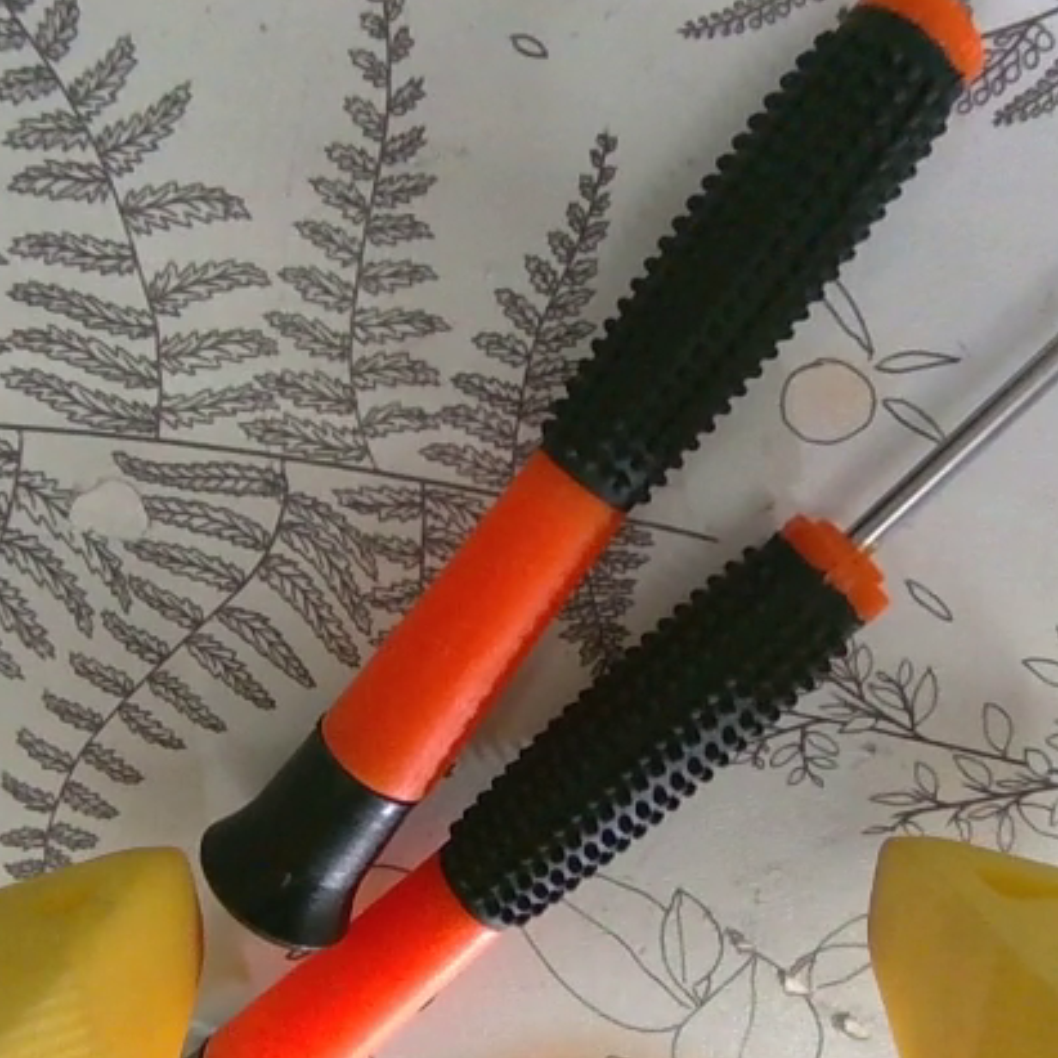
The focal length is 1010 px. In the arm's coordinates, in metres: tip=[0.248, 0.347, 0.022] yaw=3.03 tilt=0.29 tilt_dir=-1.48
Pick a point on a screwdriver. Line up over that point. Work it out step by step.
Screwdriver: pixel (812, 176)
Going straight down, the gripper lands at: (537, 894)
Gap right in the image ≈ 0.022 m
Gap up in the image ≈ 0.063 m
Image right, in the arm's axes = (cos(yaw), sin(yaw)) = (cos(3.03), sin(3.03)) = (-0.994, 0.111)
Image up, in the arm's axes = (-sin(yaw), cos(yaw)) = (-0.111, -0.994)
Move = gap right * image right + gap up * image up = 0.022 * (-0.994, 0.111) + 0.063 * (-0.111, -0.994) = (-0.029, -0.060) m
New position = tip + move = (0.248, 0.347) + (-0.029, -0.060) = (0.219, 0.287) m
Length of the move = sqrt((-0.029)^2 + (-0.060)^2) = 0.067 m
Lined up before the move (within 0.02 m)? 0.067 >= 0.02, so no
